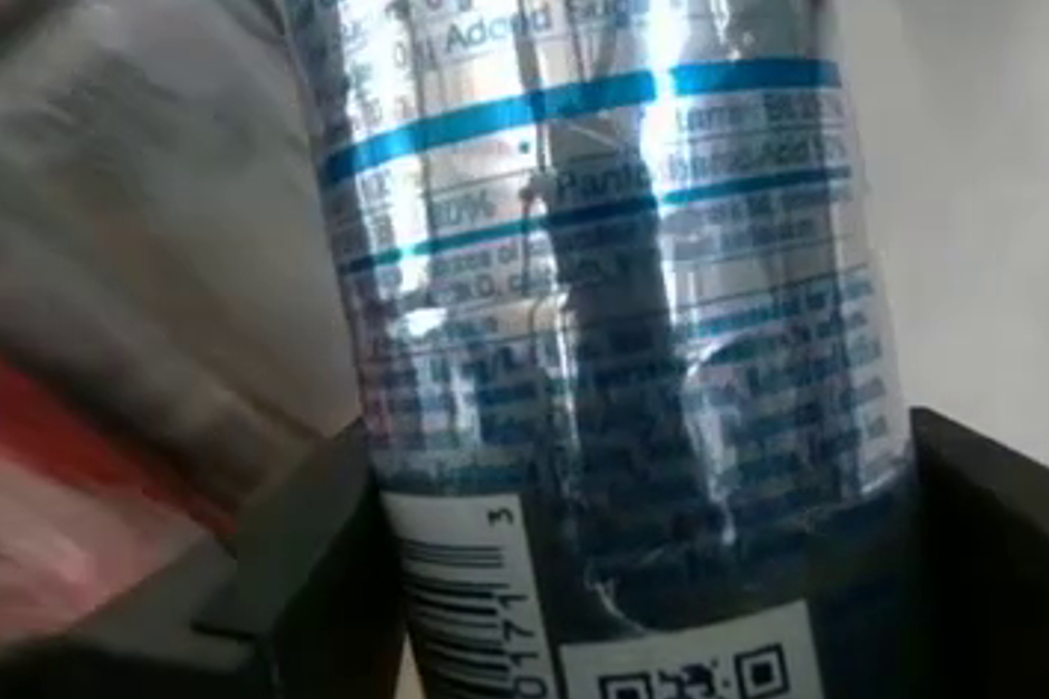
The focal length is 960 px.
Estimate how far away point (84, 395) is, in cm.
25.0
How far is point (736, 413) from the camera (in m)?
0.075
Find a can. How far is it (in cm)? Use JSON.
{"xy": [585, 368], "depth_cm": 7.4}
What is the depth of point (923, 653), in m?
0.083
